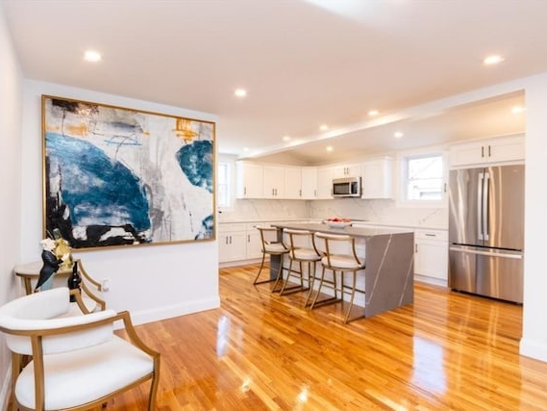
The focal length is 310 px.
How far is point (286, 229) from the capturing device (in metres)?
4.28

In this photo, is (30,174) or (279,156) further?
(279,156)

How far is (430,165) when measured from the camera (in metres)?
5.41

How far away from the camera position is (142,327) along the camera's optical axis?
10.4 ft

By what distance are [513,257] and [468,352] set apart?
1982 mm

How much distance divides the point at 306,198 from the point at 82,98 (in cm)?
514

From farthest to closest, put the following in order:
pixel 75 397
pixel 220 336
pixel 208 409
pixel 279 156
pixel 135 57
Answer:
1. pixel 279 156
2. pixel 220 336
3. pixel 135 57
4. pixel 208 409
5. pixel 75 397

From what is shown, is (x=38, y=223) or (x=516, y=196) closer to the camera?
(x=38, y=223)

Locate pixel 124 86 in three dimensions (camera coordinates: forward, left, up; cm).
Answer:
(286, 140, 112)

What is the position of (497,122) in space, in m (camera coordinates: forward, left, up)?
(4.21, -2.98, 1.10)

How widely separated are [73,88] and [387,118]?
335 centimetres

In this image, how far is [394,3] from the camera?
1.71 metres

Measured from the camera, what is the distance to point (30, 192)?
8.81 ft

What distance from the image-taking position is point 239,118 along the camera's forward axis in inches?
157

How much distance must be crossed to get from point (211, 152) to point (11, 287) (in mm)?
2289

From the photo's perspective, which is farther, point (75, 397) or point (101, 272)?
point (101, 272)

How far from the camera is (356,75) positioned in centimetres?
266

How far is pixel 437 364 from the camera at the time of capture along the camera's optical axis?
250 cm

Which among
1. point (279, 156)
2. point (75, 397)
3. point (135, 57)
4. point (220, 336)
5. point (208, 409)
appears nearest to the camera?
point (75, 397)

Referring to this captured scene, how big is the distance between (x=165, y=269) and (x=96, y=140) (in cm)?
153

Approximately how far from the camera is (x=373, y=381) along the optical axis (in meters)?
2.25

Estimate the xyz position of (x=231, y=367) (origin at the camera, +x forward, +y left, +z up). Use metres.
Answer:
(2.42, 0.33, -1.27)

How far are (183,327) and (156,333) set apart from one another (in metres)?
0.27
